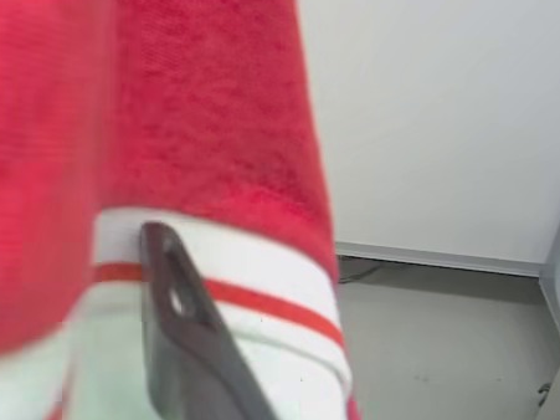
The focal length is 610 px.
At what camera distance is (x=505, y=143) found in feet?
2.35

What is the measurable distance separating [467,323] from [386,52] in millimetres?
355

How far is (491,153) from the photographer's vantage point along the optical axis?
2.380ft

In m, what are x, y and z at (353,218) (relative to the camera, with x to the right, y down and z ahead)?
(0.082, 0.009, 0.786)

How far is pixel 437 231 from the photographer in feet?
2.59

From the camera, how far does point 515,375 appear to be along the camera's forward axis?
0.77m

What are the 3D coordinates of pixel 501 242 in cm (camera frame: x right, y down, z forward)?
(24.3, 3.8, 79.1)

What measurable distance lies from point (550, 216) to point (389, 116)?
214mm

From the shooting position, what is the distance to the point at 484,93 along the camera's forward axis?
2.254 feet

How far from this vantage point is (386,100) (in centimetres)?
69.6

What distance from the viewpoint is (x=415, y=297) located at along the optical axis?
853 mm

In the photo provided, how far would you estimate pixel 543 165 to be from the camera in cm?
73.0

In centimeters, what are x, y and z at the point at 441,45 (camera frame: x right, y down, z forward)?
(15.1, -16.2, 65.9)

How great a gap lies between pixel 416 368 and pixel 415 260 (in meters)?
0.13

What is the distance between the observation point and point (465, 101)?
0.69m

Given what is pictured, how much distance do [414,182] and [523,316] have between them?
0.756 feet
